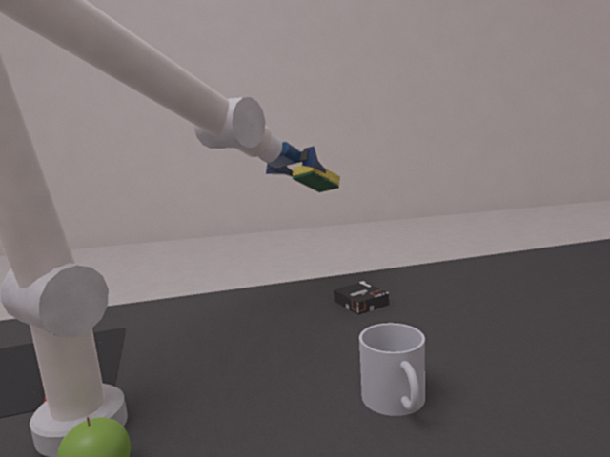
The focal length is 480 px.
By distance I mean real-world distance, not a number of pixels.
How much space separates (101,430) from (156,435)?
0.329ft

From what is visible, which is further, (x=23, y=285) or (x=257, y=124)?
(x=257, y=124)

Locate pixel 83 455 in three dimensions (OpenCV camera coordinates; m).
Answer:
(-0.222, 0.228, 0.477)

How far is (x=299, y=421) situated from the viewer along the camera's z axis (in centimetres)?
59.1

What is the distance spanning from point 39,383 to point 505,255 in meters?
1.005

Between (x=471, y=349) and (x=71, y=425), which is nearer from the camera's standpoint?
(x=71, y=425)

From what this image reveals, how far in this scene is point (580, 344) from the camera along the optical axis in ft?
2.385

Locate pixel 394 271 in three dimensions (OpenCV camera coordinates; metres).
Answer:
(0.205, 0.100, 1.097)

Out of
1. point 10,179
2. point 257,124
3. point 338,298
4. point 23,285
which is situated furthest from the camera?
point 338,298

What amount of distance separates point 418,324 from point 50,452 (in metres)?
0.574

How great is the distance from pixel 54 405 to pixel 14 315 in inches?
4.55

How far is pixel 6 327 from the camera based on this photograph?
0.931m

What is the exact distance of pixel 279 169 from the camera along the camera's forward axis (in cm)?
94.5

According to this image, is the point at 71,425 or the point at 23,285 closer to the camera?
the point at 23,285

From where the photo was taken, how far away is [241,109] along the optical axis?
75.8 cm

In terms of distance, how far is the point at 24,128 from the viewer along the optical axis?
1.622 feet

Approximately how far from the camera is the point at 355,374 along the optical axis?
686 mm

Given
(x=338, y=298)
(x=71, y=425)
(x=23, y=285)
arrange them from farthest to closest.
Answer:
(x=338, y=298) → (x=71, y=425) → (x=23, y=285)

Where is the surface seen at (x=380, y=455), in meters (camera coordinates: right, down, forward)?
(0.083, 0.250, 0.524)

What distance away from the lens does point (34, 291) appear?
509 millimetres

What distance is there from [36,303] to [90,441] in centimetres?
15.3

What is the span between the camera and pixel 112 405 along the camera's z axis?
590 millimetres

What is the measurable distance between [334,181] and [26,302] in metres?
0.615
